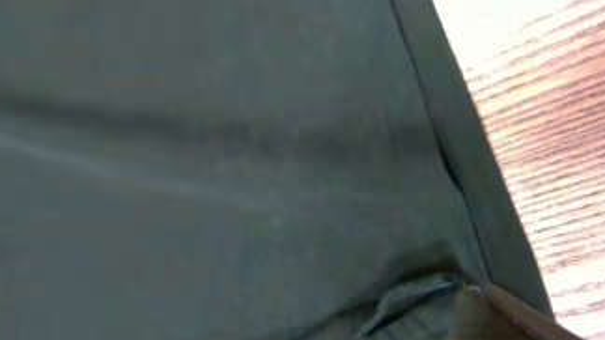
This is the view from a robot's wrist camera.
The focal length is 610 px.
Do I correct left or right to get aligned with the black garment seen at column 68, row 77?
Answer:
Left.
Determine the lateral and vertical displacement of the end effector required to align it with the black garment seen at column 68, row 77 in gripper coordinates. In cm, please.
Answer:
7.0 cm to the left; 3.8 cm down.
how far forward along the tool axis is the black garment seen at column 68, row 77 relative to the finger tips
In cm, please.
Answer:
18.4 cm.
